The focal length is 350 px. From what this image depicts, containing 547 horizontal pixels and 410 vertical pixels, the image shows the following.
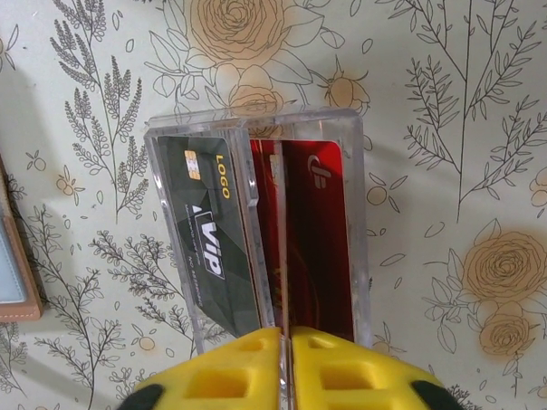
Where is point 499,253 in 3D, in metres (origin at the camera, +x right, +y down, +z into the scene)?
(0.112, 0.024, 0.171)

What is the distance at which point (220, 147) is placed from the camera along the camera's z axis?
0.377ft

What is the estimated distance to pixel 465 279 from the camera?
0.18 metres

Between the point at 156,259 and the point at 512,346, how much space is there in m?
0.20

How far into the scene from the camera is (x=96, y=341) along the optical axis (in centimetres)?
19.9

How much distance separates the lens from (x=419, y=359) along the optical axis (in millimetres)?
194

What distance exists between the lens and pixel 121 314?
19.3 centimetres

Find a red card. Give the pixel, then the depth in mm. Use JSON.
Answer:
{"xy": [320, 244], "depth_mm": 114}

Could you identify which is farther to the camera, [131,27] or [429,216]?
[429,216]

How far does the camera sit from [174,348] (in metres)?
0.20

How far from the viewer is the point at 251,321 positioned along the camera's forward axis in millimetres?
137

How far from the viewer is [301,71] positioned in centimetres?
14.9

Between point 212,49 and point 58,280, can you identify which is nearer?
point 212,49

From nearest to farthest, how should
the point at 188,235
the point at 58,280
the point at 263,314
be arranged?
1. the point at 263,314
2. the point at 188,235
3. the point at 58,280

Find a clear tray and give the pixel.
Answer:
(256,120)

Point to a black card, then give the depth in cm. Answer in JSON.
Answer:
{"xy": [206, 253], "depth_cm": 14.9}

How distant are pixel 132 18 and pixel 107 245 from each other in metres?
0.11

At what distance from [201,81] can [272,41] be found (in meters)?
0.03

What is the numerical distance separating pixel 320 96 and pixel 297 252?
0.231 ft

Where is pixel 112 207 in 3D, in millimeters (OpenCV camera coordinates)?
(-78, 1, 173)
